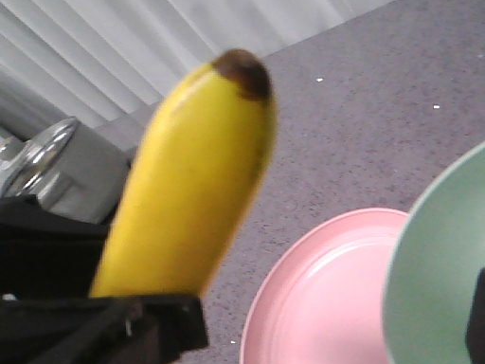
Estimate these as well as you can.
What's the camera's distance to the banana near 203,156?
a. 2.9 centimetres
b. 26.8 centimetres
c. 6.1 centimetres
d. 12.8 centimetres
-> d
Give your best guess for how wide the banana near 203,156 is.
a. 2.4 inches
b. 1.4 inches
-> b
